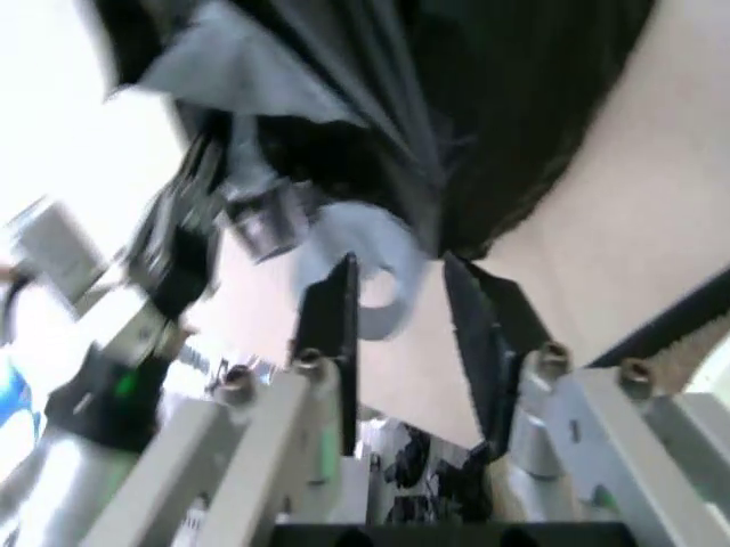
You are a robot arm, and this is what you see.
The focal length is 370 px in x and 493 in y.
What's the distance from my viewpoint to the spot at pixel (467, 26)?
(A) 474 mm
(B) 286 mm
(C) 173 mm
(B) 286 mm

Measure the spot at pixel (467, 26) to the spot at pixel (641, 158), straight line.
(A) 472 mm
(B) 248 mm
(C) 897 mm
(B) 248 mm

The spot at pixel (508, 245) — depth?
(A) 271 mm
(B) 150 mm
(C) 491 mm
(C) 491 mm

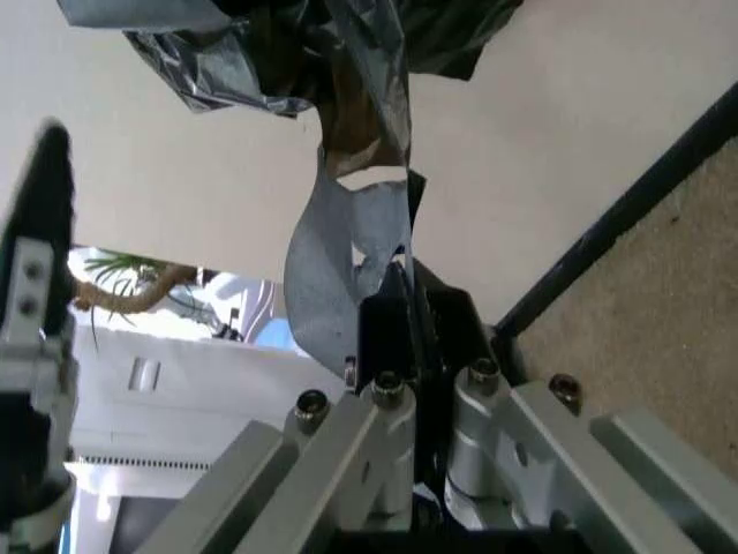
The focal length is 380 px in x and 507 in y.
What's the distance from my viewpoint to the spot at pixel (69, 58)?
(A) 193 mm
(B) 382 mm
(B) 382 mm

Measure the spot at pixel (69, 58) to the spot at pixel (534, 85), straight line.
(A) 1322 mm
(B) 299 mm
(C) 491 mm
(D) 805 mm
(C) 491 mm

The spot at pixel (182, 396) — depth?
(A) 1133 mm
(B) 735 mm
(A) 1133 mm

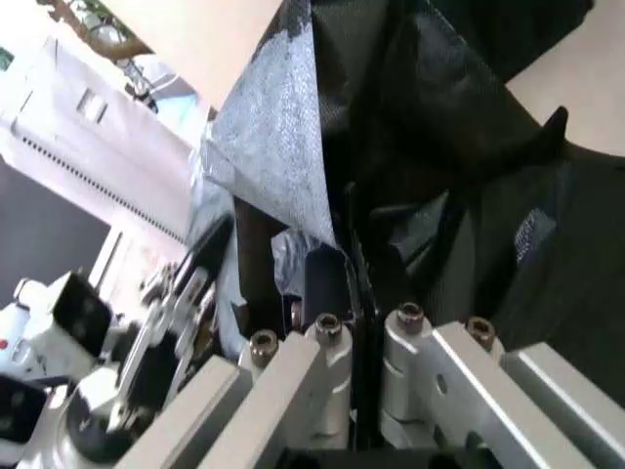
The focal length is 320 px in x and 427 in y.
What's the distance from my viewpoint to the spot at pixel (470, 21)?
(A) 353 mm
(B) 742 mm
(A) 353 mm

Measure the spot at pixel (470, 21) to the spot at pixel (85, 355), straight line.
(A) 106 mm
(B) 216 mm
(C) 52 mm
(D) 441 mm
(D) 441 mm

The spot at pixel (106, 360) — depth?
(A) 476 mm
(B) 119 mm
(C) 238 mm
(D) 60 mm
(C) 238 mm

